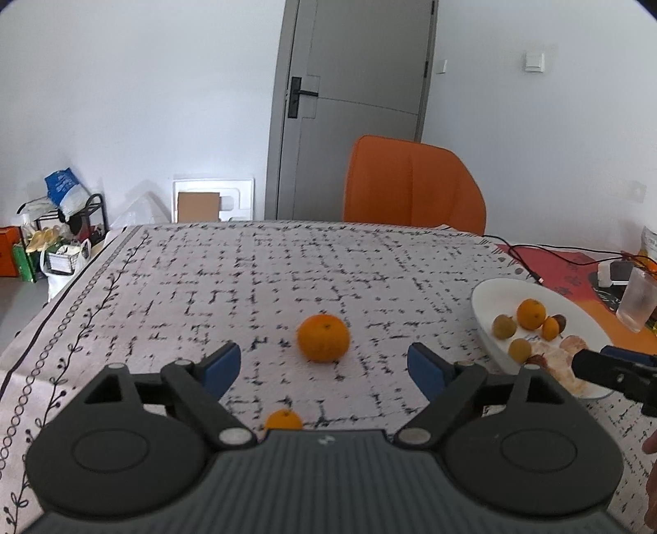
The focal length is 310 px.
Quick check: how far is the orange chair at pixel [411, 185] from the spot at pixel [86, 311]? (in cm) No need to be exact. 81 cm
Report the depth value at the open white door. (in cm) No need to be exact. This image doesn't seem to have an open white door in it.
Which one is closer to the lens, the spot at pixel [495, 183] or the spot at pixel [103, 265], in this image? That would be the spot at pixel [103, 265].
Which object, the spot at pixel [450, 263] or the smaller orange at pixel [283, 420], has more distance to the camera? The spot at pixel [450, 263] is more distant.
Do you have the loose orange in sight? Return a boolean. True
